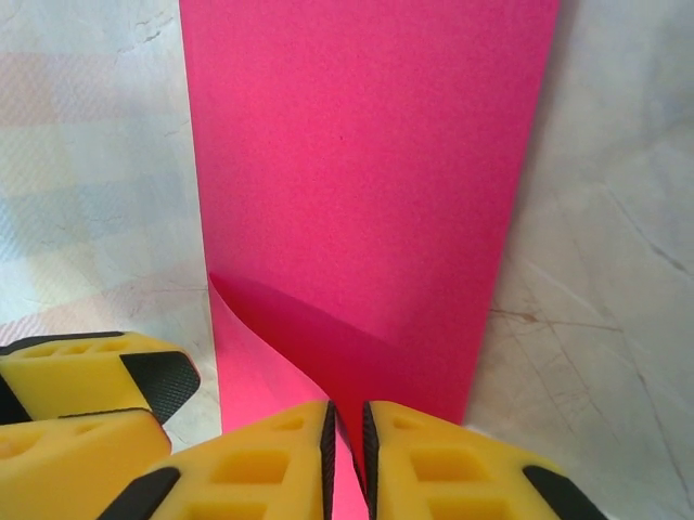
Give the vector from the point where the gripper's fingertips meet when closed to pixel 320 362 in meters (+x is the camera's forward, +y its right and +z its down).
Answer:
(0.026, -0.007, -0.007)

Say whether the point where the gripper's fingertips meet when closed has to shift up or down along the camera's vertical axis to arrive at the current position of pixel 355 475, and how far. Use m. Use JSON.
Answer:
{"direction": "down", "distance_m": 0.026}

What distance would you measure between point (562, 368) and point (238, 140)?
9.3 centimetres

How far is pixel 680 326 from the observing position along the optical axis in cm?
6.3

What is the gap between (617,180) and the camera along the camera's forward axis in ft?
0.205

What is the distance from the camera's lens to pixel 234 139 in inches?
4.51

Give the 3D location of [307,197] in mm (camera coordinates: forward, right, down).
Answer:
(104, -8, -16)

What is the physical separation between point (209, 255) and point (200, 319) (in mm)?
32

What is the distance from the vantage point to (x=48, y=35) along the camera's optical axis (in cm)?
16.7

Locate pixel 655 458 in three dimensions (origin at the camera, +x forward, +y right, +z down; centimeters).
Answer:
(7.1, 5.3, 3.3)

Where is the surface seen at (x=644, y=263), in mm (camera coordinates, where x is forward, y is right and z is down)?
(64, 46, 0)

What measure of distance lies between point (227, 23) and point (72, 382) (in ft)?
0.403

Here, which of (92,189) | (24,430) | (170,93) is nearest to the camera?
(24,430)

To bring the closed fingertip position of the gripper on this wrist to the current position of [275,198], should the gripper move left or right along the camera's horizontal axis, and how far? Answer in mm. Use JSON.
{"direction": "left", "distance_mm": 19}

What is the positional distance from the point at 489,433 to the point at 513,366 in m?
0.019

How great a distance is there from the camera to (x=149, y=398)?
0.478ft

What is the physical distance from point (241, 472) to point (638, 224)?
2.88 inches

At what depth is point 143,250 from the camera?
0.565ft

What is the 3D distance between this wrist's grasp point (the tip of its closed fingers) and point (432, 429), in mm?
24

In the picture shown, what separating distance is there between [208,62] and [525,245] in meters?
0.092

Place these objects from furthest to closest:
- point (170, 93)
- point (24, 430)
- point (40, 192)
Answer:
point (40, 192), point (170, 93), point (24, 430)

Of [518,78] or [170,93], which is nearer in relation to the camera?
[518,78]

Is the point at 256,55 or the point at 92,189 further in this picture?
the point at 92,189

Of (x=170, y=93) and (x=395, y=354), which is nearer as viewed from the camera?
(x=395, y=354)

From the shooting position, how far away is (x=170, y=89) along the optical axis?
126 mm

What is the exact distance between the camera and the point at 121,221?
17.7cm

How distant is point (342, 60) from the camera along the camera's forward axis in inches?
3.37
